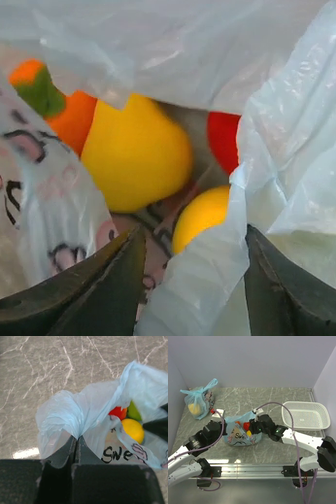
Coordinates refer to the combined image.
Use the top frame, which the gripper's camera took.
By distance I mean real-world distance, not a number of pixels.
> How distant is the point at <98, 216> from the point at <56, 250>?
Roughly 0.023 metres.
> How far away from the viewer does the point at <140, 269> sit?
Roughly 0.139 metres.
> Is the point at <250, 236> less than 0.2 metres from the camera?
Yes.
> 0.1 metres — is the point at <80, 220> closer than that to the camera?
No.
